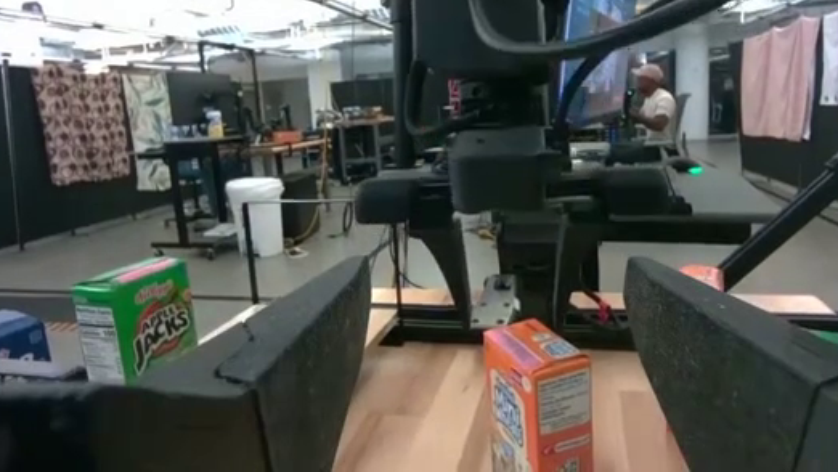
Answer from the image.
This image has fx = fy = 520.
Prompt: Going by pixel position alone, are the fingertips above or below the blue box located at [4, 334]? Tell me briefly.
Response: The fingertips appear above the blue box located at [4, 334] in the shot.

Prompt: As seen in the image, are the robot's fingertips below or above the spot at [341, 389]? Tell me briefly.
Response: In the image, the robot's fingertips are above the spot at [341, 389].

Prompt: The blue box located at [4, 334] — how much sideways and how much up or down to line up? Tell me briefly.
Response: Move 27.7 centimetres left and 13.1 centimetres down to align with the blue box located at [4, 334].

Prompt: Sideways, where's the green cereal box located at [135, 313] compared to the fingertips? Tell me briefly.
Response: Looks like 25.3 centimetres left.

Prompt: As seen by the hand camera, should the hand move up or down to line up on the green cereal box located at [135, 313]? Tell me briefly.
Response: Shift down.

